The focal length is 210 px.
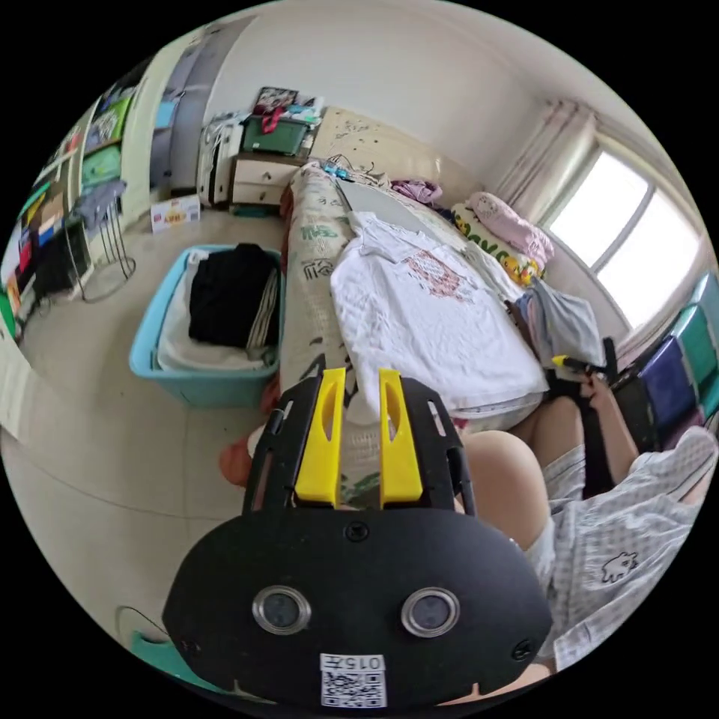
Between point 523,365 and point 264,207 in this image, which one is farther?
point 264,207

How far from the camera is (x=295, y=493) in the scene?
0.061m

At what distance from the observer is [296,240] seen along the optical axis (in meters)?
0.504

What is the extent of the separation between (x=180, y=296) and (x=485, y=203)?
234.3 cm

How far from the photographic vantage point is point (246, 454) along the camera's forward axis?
0.287 metres

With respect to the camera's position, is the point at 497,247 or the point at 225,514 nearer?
the point at 225,514

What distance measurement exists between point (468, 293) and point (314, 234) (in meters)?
0.505

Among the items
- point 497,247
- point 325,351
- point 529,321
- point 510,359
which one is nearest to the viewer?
point 325,351

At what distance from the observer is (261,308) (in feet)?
1.957

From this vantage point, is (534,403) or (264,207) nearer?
(534,403)

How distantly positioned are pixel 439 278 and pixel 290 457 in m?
0.654

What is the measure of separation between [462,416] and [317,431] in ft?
1.063

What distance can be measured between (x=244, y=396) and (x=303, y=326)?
382mm

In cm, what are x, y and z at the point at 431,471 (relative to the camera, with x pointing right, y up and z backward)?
(2.5, -3.6, -6.6)

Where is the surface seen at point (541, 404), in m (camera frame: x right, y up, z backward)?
(0.631, -0.129, -0.570)

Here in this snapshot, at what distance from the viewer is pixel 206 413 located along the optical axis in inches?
24.41

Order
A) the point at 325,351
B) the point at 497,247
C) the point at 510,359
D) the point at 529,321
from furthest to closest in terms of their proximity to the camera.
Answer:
1. the point at 497,247
2. the point at 529,321
3. the point at 510,359
4. the point at 325,351

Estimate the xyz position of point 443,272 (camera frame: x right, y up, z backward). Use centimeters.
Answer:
(27.3, 31.5, -63.2)

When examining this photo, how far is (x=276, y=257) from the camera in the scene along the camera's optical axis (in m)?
0.732

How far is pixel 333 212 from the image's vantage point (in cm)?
69.2

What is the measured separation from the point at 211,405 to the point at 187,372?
0.898ft

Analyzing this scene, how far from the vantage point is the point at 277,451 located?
0.238 ft

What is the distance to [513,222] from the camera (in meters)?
1.197
